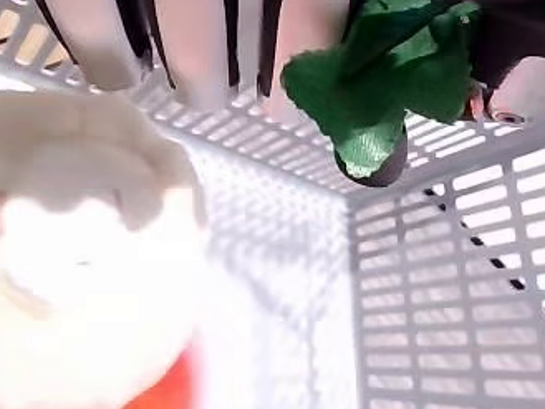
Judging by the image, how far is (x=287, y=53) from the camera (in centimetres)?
10.2

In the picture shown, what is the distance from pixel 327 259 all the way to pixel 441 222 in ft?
0.27

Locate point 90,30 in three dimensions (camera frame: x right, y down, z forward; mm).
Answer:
(-35, -33, 92)

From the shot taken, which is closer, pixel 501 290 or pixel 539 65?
pixel 539 65

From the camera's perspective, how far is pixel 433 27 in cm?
9.4

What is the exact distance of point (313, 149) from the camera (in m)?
0.31

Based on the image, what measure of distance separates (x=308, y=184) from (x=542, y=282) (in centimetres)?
15.6

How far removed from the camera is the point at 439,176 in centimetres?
33.0

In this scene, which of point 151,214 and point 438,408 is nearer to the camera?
point 151,214

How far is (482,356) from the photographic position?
0.29 metres

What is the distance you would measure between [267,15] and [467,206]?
250mm

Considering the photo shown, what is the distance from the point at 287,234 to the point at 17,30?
20.0cm

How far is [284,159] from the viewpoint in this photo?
32.6 cm

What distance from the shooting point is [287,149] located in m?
0.31

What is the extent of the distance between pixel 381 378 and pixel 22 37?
0.29 m

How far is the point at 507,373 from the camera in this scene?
280 millimetres

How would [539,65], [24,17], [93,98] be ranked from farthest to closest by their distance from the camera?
[24,17]
[93,98]
[539,65]

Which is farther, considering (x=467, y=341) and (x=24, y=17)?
(x=467, y=341)

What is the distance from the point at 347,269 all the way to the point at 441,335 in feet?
0.26

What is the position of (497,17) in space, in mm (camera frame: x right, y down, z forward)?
(37, -31, 81)

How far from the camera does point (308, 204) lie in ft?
1.16

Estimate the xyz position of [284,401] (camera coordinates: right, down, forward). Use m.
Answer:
(0.006, 0.119, 0.310)

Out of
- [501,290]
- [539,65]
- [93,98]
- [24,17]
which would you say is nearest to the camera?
[539,65]
